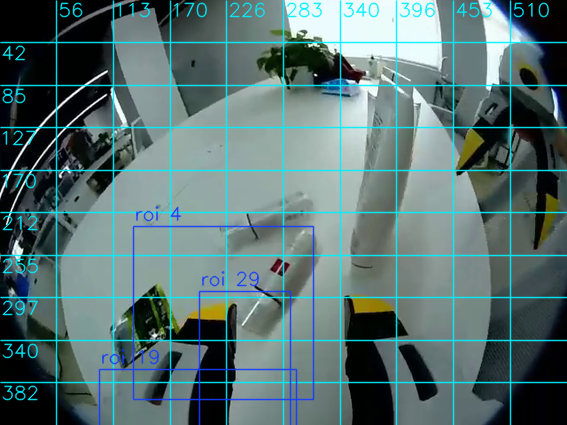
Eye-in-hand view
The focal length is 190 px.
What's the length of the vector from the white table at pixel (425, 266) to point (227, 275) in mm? 241
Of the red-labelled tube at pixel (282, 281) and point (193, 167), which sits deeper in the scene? point (193, 167)
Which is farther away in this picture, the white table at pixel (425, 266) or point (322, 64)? point (322, 64)
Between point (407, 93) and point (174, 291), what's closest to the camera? point (407, 93)
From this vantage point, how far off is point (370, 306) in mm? 83
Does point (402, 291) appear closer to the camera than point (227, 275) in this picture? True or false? True
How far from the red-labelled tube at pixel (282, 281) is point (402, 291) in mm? 130
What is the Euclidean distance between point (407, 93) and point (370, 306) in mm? 115
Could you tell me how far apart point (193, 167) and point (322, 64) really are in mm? 706
